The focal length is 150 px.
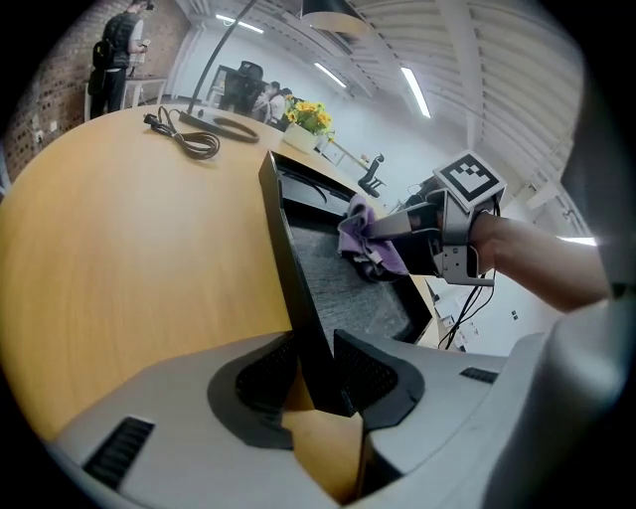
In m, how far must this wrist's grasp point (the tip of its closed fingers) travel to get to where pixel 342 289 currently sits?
0.052

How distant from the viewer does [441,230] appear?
0.147 m

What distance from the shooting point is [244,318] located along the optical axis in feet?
0.322

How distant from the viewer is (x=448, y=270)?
142 mm

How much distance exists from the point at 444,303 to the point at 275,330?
369.9 cm

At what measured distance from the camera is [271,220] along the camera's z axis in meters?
0.159

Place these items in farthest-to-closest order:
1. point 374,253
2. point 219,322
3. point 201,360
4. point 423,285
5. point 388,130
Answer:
point 388,130 → point 423,285 → point 374,253 → point 219,322 → point 201,360

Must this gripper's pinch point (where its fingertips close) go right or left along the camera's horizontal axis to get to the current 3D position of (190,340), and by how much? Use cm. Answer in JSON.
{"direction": "left", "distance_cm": 8.7}

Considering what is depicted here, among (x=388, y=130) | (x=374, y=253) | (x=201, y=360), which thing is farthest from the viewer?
(x=388, y=130)

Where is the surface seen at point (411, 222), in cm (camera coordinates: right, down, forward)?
(12.0, -3.8, 17.1)

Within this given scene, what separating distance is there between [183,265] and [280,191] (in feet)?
0.387

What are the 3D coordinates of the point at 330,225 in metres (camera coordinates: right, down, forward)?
(0.020, -0.042, 0.229)

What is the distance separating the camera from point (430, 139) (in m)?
2.433

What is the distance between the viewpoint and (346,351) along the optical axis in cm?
8.7

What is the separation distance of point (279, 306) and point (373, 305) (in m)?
0.109

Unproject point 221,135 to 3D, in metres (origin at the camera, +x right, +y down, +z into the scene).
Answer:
(-0.211, -0.256, 0.246)

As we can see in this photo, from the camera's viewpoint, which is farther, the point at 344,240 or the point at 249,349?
the point at 344,240

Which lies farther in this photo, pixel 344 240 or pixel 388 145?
pixel 388 145

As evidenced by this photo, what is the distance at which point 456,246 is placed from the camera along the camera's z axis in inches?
5.27

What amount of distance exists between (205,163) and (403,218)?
0.287 metres

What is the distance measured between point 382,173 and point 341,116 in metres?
2.443

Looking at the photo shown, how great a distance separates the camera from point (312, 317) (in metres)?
0.109

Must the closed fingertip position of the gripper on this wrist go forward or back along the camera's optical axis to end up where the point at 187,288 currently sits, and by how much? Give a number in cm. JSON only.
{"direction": "back", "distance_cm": 2.5}

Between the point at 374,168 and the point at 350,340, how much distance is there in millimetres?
3777

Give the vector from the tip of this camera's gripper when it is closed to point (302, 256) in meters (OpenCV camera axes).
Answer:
(-0.024, -0.048, 0.048)

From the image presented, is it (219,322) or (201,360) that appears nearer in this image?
(201,360)

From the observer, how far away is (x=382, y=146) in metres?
3.166
